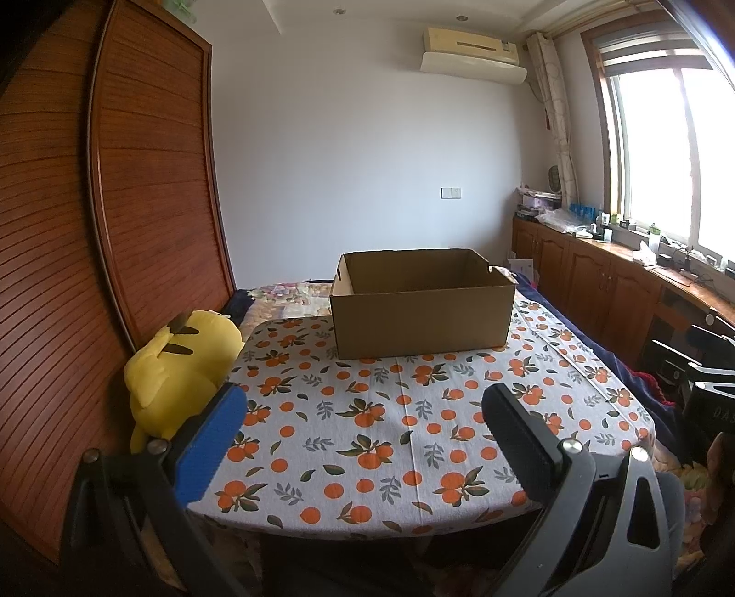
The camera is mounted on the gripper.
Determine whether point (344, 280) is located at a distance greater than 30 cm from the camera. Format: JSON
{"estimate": true}
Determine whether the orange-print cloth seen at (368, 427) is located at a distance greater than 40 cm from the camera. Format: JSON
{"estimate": false}
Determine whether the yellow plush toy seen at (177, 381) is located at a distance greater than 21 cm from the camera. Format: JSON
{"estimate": true}
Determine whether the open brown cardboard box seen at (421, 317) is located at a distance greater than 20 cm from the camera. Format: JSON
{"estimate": true}
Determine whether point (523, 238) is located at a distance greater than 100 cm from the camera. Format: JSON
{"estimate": true}
